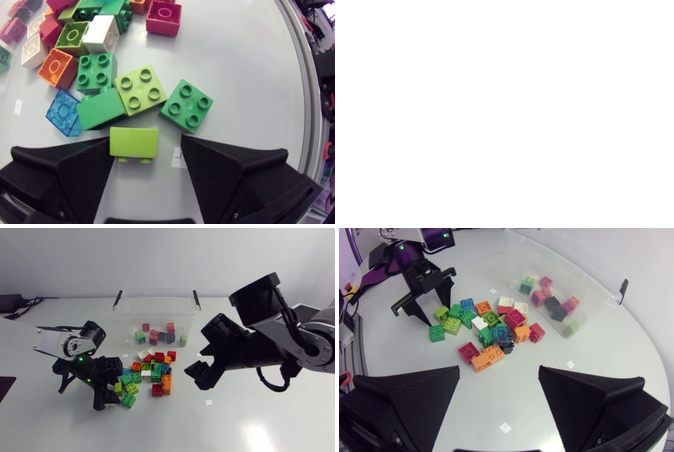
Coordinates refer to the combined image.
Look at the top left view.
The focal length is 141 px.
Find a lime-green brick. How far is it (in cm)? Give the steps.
Pixel: (135, 143)
Opposite edges: (133, 157), (134, 127)
Span in pixels = sqrt((134 - 133)^2 + (157 - 127)^2) = 30 px
Actual span ≈ 1.9 cm
Depth = focal length * actual span / span in pixels = 141 * 1.9 / 30 = 8.9 cm
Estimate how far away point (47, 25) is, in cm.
10.5
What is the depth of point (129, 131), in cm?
8.4
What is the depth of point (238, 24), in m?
0.143
